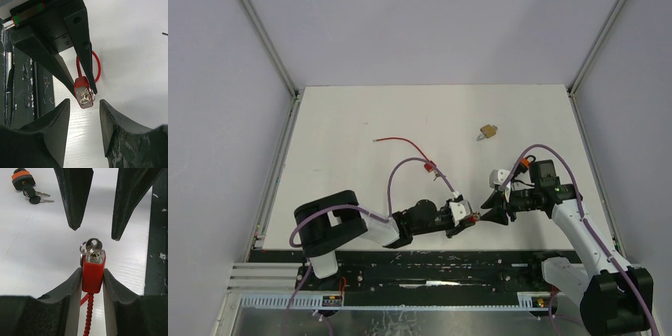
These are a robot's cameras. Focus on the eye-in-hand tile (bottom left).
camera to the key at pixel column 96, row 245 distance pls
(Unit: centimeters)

about 11.7 cm

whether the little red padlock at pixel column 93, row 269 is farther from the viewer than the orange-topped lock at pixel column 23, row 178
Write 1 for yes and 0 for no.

0

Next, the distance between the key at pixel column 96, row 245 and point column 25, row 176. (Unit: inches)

about 11.4 in

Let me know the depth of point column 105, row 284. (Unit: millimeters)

about 105 mm

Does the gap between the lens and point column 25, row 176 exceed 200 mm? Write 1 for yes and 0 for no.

1

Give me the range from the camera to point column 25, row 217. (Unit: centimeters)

about 28.7 cm

